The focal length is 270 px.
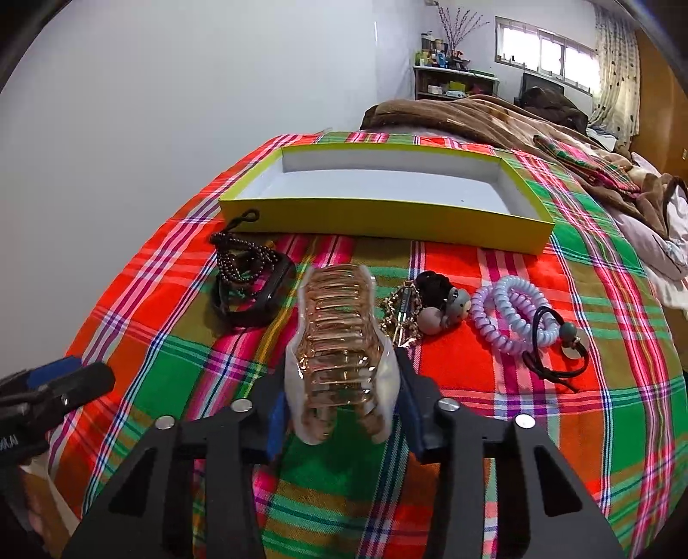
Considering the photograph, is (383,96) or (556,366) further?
(383,96)

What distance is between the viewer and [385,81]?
4.543ft

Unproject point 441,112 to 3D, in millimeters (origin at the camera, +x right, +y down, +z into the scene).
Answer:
(229, -409, 478)

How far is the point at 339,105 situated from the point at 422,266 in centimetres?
139.8

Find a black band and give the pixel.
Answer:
(248, 280)

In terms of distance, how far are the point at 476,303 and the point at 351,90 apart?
154.6 cm

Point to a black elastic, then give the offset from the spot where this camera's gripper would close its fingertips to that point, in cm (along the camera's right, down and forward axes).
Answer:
[555,344], offset (13.3, -0.1, -0.5)

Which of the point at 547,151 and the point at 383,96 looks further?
the point at 383,96

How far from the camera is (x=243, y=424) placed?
0.224 feet

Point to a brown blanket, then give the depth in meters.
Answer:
[473,116], 0.536 meters

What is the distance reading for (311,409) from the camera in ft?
0.276

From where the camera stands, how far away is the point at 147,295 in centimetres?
18.0

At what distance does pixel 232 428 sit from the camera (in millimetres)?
65

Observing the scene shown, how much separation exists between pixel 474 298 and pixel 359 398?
0.337 ft

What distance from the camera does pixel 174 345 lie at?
0.478 ft

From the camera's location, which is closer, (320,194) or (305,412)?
(305,412)

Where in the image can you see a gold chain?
[400, 314]

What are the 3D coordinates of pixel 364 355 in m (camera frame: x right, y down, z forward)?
(0.008, 0.024, 0.092)

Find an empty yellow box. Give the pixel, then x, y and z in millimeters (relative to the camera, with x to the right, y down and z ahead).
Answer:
[387, 215], at (32, -53, 183)

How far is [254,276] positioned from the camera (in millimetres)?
164

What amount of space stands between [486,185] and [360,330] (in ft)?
0.870

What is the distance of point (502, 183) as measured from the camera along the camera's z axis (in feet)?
0.797
